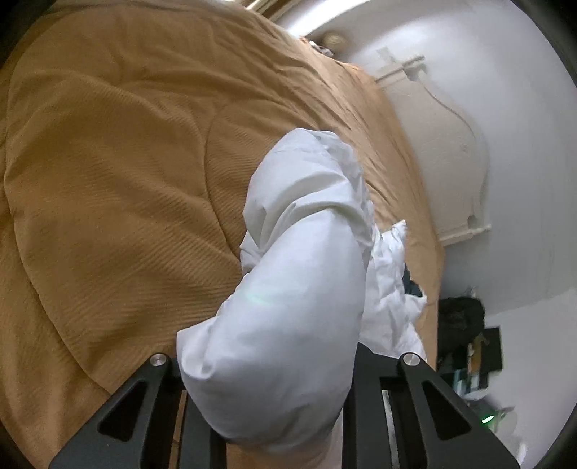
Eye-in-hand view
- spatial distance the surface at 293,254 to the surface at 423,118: 173 centimeters
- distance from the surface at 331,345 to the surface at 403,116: 173 centimeters
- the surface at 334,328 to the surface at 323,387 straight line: 2 centimeters
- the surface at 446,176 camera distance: 132 centimeters
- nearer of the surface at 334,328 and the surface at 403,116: the surface at 334,328
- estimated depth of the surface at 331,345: 6 centimeters
